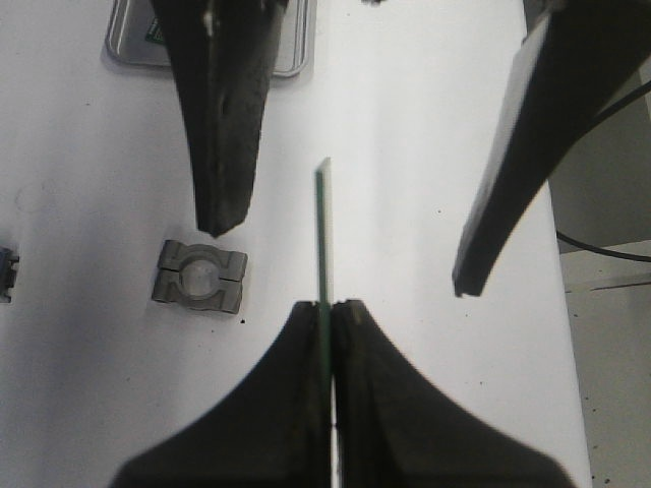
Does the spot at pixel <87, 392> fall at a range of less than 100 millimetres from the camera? no
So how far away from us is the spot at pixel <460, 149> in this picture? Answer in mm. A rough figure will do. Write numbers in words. three hundred sixty-six millimetres
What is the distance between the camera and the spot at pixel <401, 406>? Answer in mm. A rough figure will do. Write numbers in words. seventy-four millimetres
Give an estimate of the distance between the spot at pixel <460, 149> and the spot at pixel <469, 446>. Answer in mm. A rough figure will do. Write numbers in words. three hundred twenty-four millimetres
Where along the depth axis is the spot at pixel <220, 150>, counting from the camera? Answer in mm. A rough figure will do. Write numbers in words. one hundred sixteen millimetres
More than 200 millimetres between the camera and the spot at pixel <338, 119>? yes
